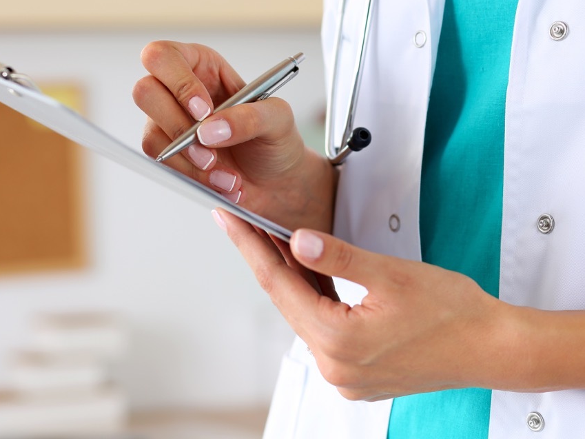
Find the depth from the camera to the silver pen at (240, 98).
approx. 886 millimeters
